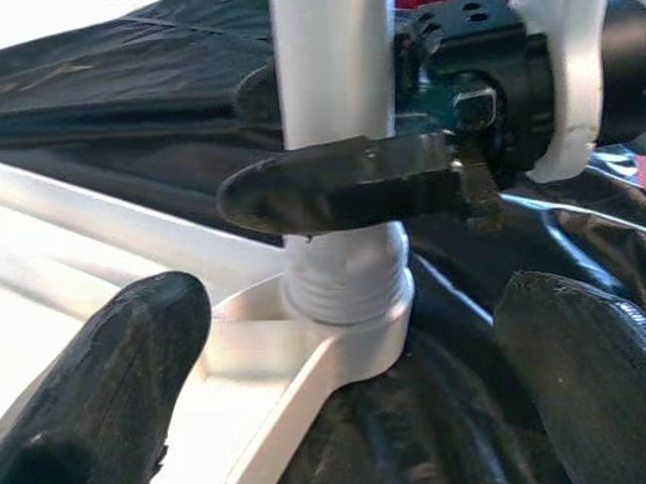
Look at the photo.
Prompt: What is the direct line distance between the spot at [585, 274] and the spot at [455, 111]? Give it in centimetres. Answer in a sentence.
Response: Measured point to point, the spot at [585, 274] and the spot at [455, 111] are 14.3 centimeters apart.

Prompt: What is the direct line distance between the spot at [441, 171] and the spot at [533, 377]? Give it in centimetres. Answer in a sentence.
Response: Measured point to point, the spot at [441, 171] and the spot at [533, 377] are 6.1 centimeters apart.

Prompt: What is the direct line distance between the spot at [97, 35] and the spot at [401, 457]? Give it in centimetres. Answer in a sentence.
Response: Measured point to point, the spot at [97, 35] and the spot at [401, 457] are 69.3 centimeters apart.

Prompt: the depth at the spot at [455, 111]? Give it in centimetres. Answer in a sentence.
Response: The estimated depth of the spot at [455, 111] from the camera is 14.7 centimeters.

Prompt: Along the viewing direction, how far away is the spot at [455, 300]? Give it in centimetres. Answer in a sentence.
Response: The spot at [455, 300] appears at a camera distance of 23.3 centimeters.

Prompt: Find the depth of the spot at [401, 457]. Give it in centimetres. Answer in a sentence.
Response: The distance from the camera to the spot at [401, 457] is 18.0 centimeters.

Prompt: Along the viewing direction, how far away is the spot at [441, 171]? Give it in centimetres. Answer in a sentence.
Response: Looking through the camera, the spot at [441, 171] is about 13.4 centimeters away.

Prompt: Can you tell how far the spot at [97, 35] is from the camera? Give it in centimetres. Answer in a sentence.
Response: Relative to the camera, the spot at [97, 35] sits at a depth of 66.8 centimeters.

